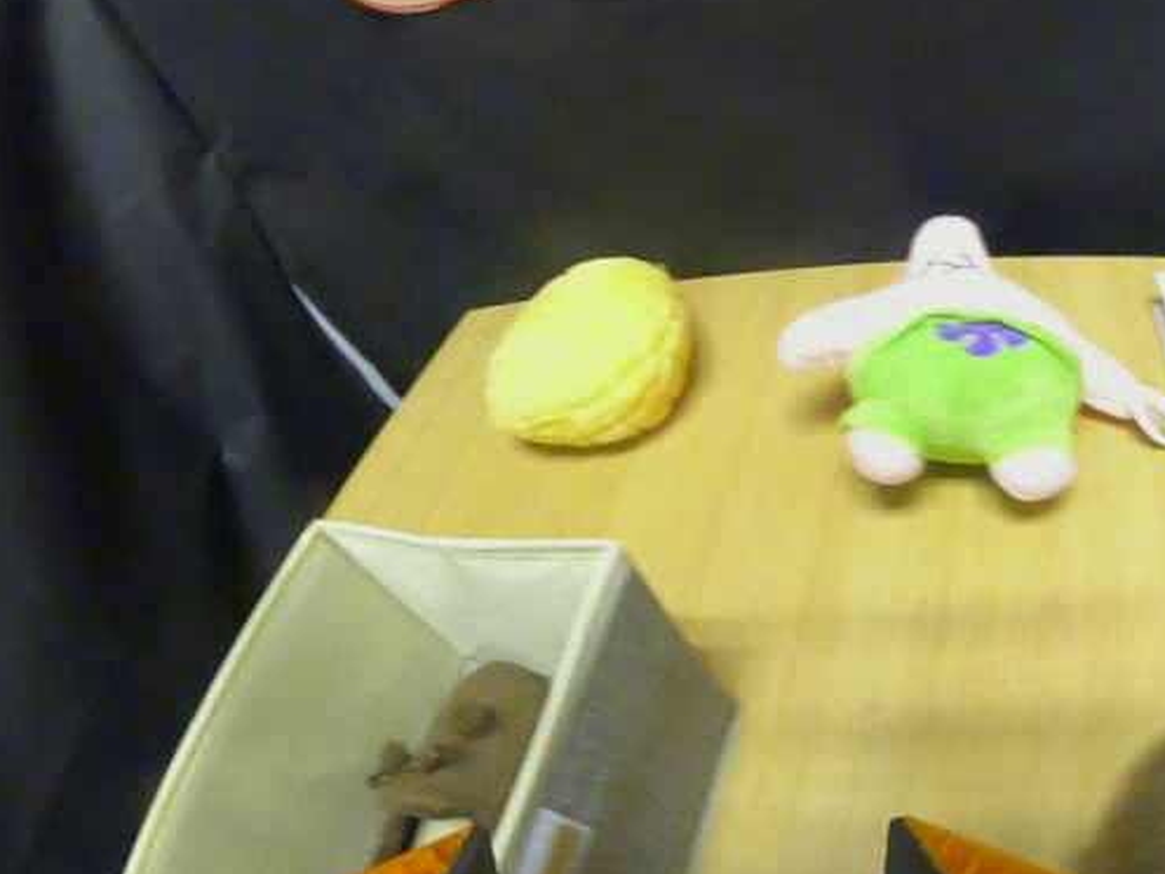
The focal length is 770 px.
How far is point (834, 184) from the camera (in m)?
0.667
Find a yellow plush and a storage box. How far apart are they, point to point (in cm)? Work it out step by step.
Yellow plush: at (597, 346), depth ~ 53.2 cm
Storage box: at (388, 612), depth ~ 39.8 cm
Offset in the image plane ~ 22.3 cm
Depth offset = 53.2 - 39.8 = 13.4 cm
Total distance = sqrt(offset in the image plane**2 + depth offset**2) = sqrt(22.3**2 + 13.4**2) = 26.0 cm
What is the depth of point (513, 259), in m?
0.872
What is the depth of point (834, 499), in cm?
49.6
